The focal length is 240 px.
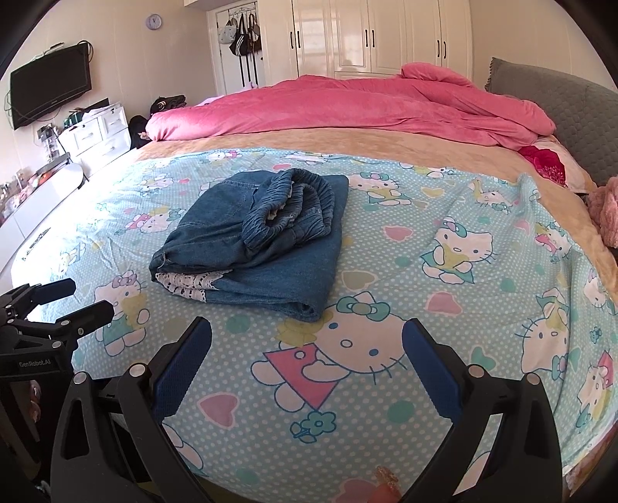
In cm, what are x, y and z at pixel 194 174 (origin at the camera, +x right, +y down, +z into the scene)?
(-24.3, -17.4, 45.6)

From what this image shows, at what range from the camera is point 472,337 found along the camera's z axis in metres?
0.149

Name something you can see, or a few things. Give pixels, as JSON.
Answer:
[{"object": "wall TV", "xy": [50, 83]}]

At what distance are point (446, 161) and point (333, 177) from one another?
332mm

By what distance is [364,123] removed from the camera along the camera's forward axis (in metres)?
0.666

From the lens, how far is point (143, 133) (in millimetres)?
1385

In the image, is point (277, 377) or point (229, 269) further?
point (229, 269)

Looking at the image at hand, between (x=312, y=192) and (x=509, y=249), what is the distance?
0.260 m

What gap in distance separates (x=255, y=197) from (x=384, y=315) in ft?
0.603

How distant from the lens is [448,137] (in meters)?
0.634

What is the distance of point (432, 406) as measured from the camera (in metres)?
0.117

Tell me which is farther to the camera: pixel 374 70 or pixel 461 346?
pixel 374 70

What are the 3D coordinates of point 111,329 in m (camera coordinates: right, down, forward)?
(-0.208, 0.079, 0.179)

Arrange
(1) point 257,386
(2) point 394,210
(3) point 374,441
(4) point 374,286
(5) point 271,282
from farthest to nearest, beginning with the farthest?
(2) point 394,210, (4) point 374,286, (5) point 271,282, (1) point 257,386, (3) point 374,441

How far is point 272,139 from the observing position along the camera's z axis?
0.593 m

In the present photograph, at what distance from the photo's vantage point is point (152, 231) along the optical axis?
12.23 inches

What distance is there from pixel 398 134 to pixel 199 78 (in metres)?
3.102

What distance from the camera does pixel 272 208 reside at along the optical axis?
0.211 metres
